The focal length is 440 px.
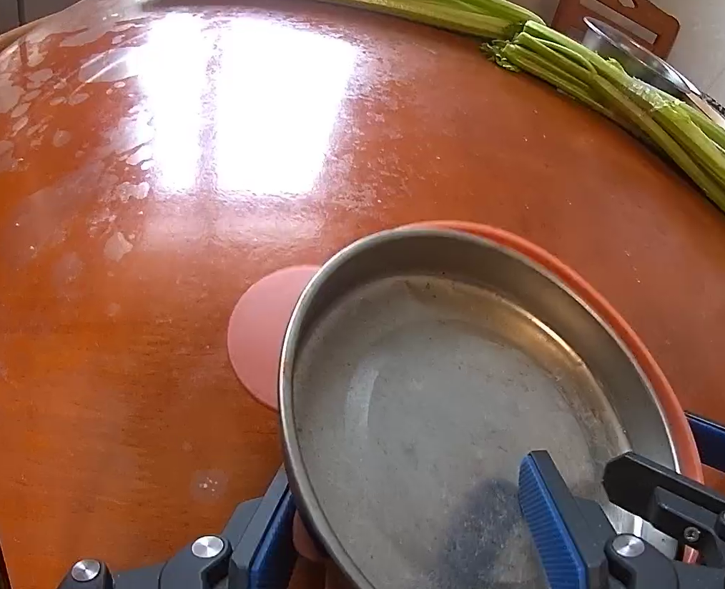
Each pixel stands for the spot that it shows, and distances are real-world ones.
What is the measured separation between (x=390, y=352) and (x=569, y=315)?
0.240 feet

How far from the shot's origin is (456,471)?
111 millimetres

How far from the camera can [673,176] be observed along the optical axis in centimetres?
35.2

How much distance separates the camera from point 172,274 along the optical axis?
15.9 centimetres

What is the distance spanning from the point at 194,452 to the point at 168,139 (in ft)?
0.521

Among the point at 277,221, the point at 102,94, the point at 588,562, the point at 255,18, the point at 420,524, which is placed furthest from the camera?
the point at 255,18

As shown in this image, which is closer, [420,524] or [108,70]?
[420,524]

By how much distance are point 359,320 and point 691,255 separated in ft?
0.971

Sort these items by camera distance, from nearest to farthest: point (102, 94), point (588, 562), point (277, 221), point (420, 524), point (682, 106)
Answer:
point (588, 562) < point (420, 524) < point (277, 221) < point (102, 94) < point (682, 106)

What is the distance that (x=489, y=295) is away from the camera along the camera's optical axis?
0.150 metres

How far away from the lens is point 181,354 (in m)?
0.142

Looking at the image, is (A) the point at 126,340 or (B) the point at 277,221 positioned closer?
(A) the point at 126,340

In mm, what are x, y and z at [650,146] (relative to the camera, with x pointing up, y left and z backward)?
(166, -291, -368)

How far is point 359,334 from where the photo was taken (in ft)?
0.406

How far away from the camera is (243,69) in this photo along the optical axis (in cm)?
25.7

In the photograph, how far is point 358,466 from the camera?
0.101 m

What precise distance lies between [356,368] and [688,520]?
0.105 m

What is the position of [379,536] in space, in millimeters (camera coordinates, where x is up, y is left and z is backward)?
(-57, -3, -92)

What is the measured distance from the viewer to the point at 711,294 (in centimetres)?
25.1

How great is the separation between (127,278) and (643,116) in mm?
445

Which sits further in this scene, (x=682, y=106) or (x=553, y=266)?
(x=682, y=106)

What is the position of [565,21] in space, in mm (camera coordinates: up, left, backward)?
(757, -504, -923)

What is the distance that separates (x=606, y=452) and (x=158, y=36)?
1.267ft
